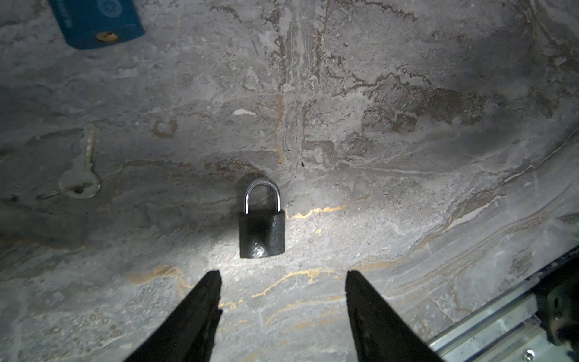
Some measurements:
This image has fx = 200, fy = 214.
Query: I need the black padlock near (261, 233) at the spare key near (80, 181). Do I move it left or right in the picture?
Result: Left
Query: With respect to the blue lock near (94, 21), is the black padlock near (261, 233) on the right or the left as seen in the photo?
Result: Right
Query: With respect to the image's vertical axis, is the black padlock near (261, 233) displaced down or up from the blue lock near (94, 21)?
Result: Down
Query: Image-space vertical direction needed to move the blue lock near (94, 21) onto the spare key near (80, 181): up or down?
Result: Down
